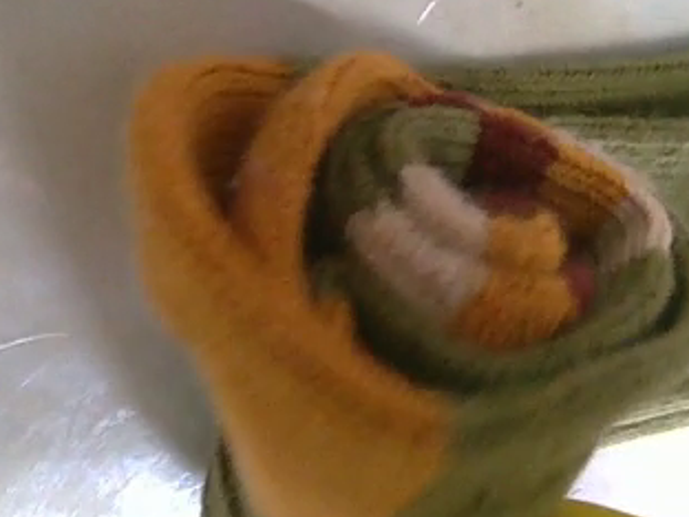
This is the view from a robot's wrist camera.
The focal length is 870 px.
Input: I'd like the distance from the camera to pixel [107, 129].
Output: 3.5in, roughly.
Input: Checking: how far is the rolled sock near [453, 325] from my camera right now?
Output: Close to 3.2in.
Input: Tell me the distance between the camera and pixel [144, 80].
Output: Roughly 3.4in from the viewpoint.
Input: Give the depth of pixel [294, 138] relative to the camera.
Output: Looks like 3.4in.
